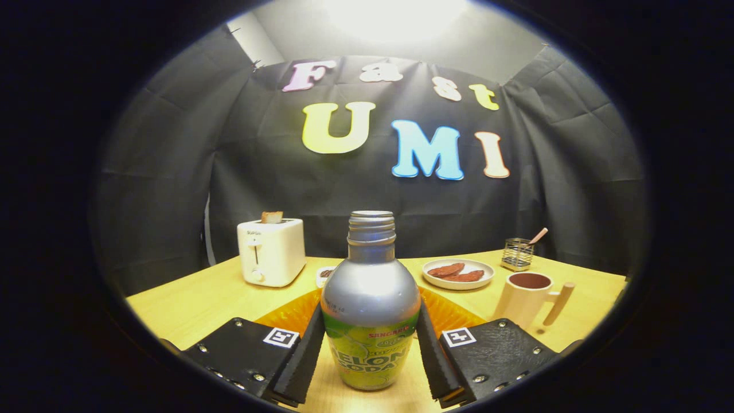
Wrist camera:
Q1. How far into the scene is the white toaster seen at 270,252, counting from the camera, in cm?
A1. 33.6 cm

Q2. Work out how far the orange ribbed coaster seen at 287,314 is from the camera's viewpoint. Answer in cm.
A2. 9.1 cm

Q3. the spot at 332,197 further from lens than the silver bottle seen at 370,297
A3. yes

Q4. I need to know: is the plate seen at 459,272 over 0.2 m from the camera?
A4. yes

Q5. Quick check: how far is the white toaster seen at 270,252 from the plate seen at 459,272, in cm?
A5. 47.1 cm

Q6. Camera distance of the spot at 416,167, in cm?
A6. 68.7 cm

